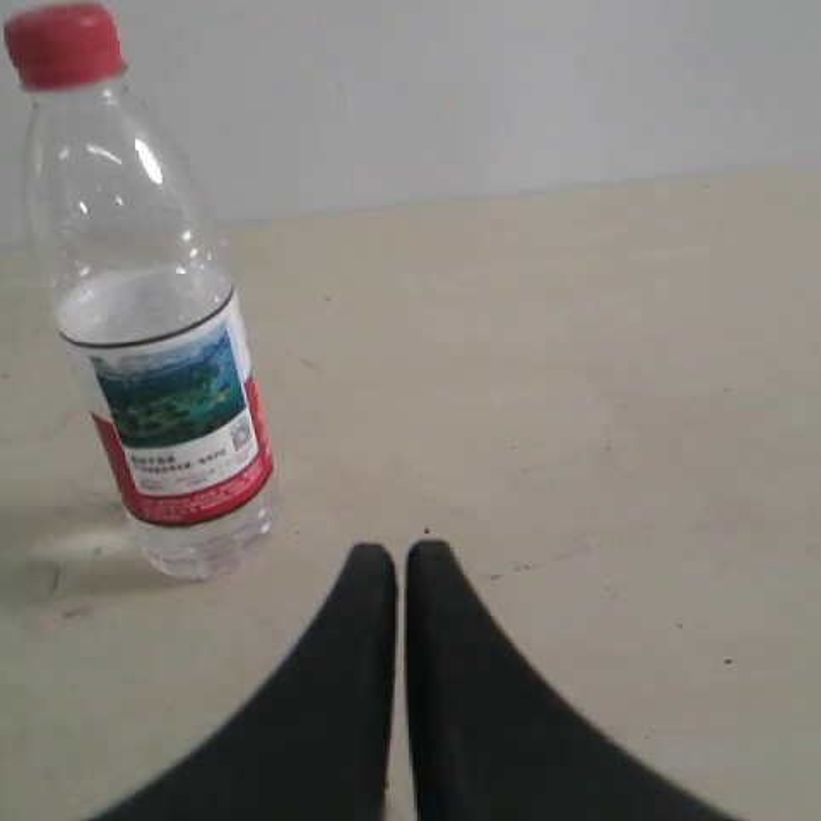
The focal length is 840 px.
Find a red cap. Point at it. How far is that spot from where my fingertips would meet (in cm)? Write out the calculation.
Where the fingertips would meet: pixel (402, 599), depth ~ 12.0 cm
Red cap: pixel (60, 47), depth ~ 24.8 cm
Ahead = object depth - fingertip depth = 24.8 - 12.0 = 12.8 cm
Right of the fingertips ~ -10.0 cm
Down from the fingertips ~ -12.7 cm
Total distance = sqrt(ahead**2 + right**2 + down**2) = sqrt(12.8**2 + (-10.0)**2 + (-12.7)**2) = 20.6 cm
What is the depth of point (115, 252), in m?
0.281
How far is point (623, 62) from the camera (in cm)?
61.4
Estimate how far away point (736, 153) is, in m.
0.663
